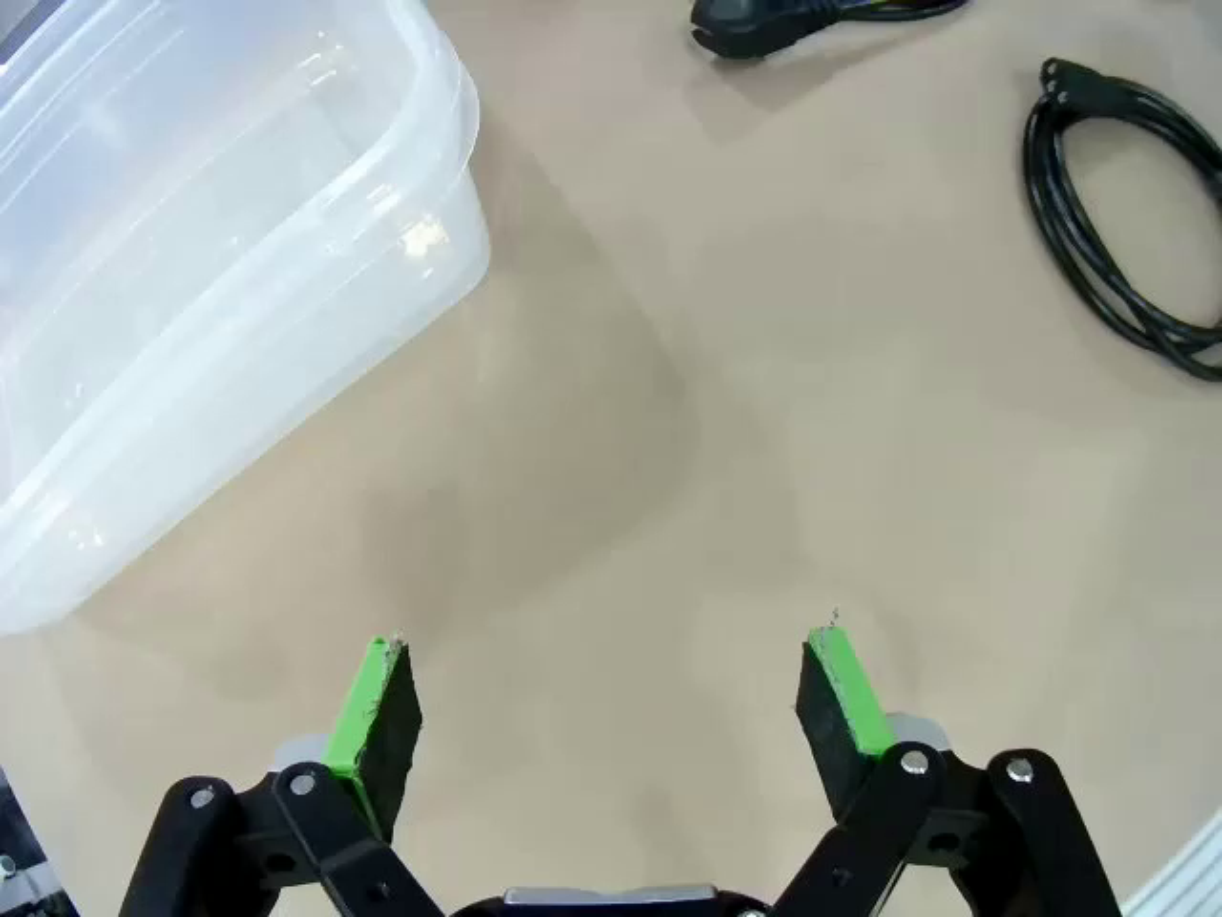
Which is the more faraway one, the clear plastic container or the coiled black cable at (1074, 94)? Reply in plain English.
The clear plastic container, I'd say.
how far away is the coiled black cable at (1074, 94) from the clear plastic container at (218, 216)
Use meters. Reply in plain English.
approx 0.385 m
